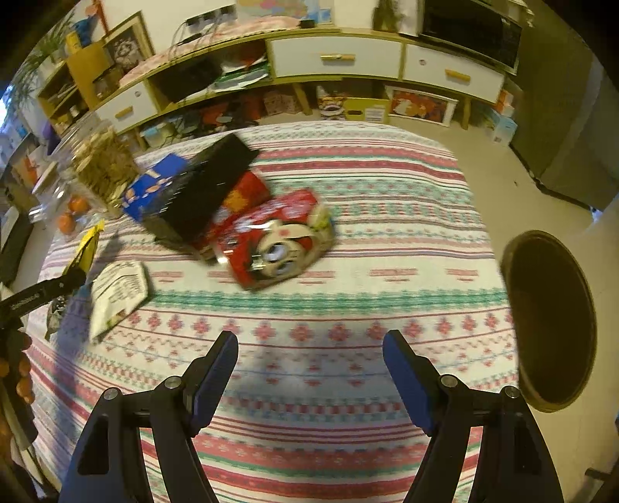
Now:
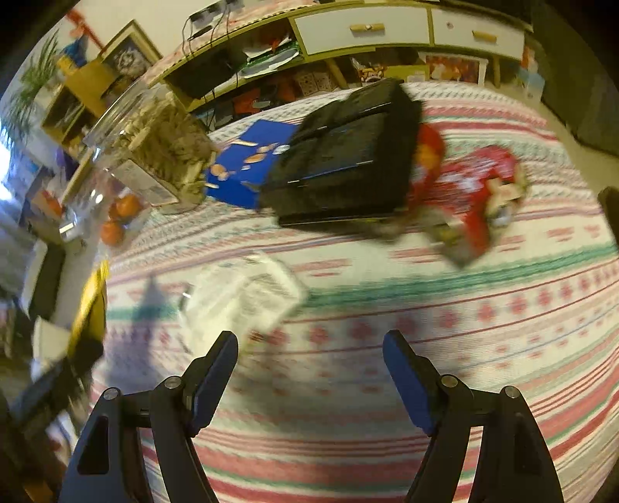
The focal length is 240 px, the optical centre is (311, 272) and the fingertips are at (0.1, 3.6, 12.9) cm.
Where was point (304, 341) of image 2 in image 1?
[147, 324]
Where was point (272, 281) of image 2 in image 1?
[136, 280]
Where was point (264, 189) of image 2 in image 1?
[144, 215]
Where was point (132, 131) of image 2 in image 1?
[81, 156]
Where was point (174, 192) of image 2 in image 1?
[104, 204]
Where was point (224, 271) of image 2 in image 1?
[115, 269]
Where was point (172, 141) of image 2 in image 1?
[107, 166]
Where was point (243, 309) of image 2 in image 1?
[115, 295]
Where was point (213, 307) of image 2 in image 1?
[103, 291]
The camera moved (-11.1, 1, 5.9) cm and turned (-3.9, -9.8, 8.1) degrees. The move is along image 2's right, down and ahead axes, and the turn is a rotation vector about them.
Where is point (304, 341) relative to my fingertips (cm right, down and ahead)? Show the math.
Same point in image 1: (147, 324)
Lens distortion: too large to triangulate
Estimated depth ≈ 15.0 cm
Right of the camera ≈ -0.5 cm
Down from the camera ≈ 4.5 cm
From the fingertips = (right, down, depth) - fingertips = (-0.5, 4.5, 15.0) - (0.1, 3.6, 12.9) = (-0.6, 0.9, 2.1) cm
Between the fingers? no
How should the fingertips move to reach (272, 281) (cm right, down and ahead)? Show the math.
Same point in image 1: (136, 280)
Lens distortion: too large to triangulate
Estimated depth ≈ 16.2 cm
Right of the camera = (x - centre x) × depth / focal length = (272 - 311) × 16.2 / 240 = -2.6 cm
Down from the camera = (y - centre y) × depth / focal length = (281 - 272) × 16.2 / 240 = 0.6 cm
From the fingertips = (right, down, depth) - fingertips = (-2.6, 0.6, 16.2) - (0.1, 3.6, 12.9) = (-2.7, -3.0, 3.3) cm
Between the fingers? no
